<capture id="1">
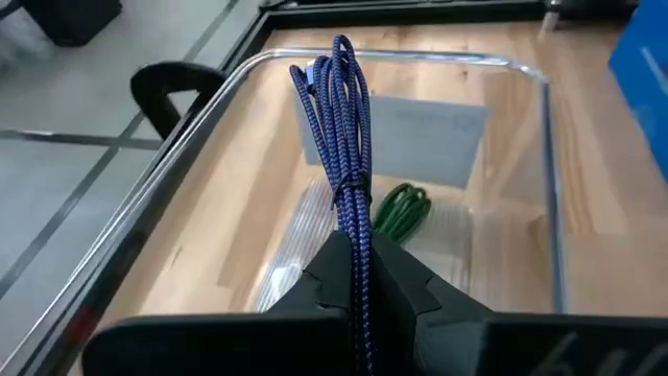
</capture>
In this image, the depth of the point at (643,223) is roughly 18.1 cm.
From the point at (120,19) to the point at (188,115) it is 275.4 cm.
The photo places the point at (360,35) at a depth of 33.2 cm.
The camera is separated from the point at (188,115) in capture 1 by 26.5 cm.
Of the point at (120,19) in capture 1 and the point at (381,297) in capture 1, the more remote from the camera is the point at (120,19) in capture 1.
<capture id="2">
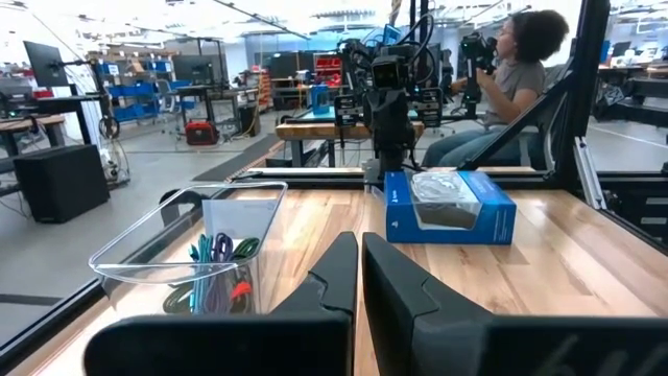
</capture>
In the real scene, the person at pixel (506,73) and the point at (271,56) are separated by 381.9 cm, point to point.
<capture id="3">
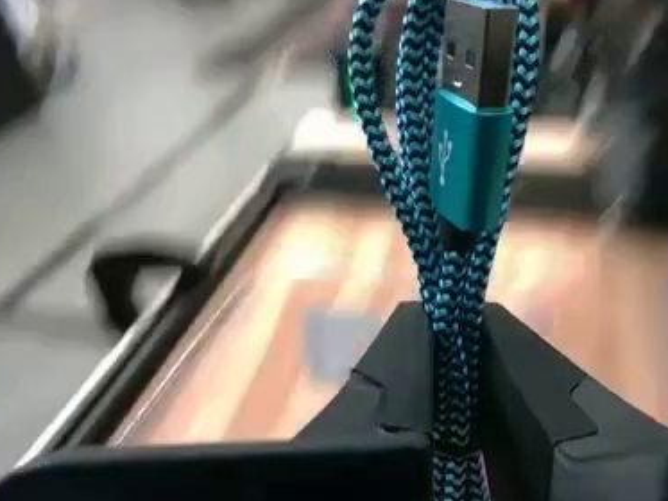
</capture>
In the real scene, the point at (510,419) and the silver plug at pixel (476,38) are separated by 5.1 cm, point to point.
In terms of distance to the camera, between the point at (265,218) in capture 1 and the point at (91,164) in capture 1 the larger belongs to the point at (91,164) in capture 1.
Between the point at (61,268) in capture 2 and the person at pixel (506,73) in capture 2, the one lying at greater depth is the point at (61,268) in capture 2.
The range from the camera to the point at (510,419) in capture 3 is 6.9 cm.
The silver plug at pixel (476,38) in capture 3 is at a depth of 7.7 cm.
